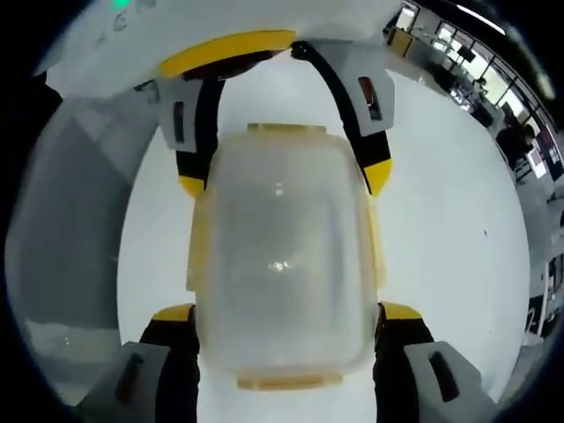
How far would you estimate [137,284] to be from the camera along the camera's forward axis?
150 mm

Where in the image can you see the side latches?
(199, 256)

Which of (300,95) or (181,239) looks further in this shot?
(300,95)

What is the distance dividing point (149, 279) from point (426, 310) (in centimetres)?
31.9

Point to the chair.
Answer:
(515,139)

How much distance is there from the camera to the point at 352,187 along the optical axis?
6.34 inches

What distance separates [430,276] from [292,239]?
0.185 meters

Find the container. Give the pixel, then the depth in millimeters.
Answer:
(282, 256), 143 millimeters

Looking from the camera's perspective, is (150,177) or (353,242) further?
(150,177)

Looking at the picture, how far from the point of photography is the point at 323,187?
0.160 metres

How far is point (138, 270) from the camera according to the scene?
6.12 inches

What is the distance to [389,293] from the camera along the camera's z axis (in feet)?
0.540

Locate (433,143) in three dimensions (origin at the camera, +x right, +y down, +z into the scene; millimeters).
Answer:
(285, -143, 254)

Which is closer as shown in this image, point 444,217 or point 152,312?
point 152,312

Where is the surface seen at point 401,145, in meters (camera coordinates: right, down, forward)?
(0.182, -0.113, 0.236)

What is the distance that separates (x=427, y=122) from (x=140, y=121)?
0.553 m

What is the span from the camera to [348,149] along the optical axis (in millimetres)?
174

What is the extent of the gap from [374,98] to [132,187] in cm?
28.0

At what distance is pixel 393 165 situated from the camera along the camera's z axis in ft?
0.722

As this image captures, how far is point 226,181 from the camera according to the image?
0.157 metres
